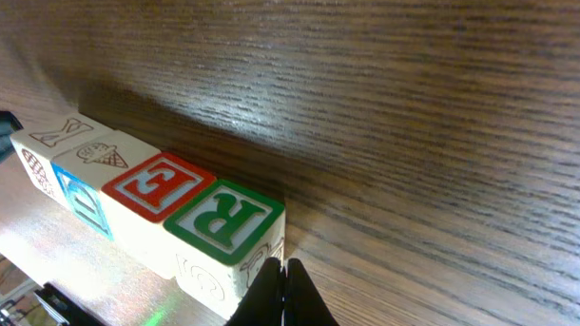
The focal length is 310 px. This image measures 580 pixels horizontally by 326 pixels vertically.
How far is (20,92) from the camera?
0.17 meters

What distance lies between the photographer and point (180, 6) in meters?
0.09

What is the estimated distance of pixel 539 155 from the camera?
61 mm

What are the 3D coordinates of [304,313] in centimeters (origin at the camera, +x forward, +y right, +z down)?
(6.1, 0.3, 3.0)

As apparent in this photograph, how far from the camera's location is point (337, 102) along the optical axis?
77mm

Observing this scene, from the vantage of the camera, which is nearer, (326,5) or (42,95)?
(326,5)

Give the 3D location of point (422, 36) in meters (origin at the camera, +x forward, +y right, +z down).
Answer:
(0.061, 0.026, -0.025)

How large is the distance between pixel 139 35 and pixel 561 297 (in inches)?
5.46

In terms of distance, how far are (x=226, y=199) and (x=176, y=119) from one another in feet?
0.12

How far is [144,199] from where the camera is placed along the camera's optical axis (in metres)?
0.10

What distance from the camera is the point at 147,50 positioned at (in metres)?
0.10

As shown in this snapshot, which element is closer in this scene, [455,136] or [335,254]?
[455,136]

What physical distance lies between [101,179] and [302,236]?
7.6 cm

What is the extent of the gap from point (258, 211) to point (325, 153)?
0.102 ft

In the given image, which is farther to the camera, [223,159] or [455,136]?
[223,159]

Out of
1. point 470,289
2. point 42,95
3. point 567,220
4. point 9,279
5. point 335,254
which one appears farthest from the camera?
point 9,279

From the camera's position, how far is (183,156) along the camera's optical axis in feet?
0.40

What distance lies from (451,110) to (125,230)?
0.11 meters

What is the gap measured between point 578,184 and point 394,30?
4.7cm

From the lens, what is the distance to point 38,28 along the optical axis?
0.428 feet

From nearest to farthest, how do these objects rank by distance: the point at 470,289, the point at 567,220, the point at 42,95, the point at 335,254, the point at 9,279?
the point at 567,220 < the point at 470,289 < the point at 335,254 < the point at 42,95 < the point at 9,279

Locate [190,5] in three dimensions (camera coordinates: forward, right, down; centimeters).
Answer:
(8.5, -2.8, -4.4)

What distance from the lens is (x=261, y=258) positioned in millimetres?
98
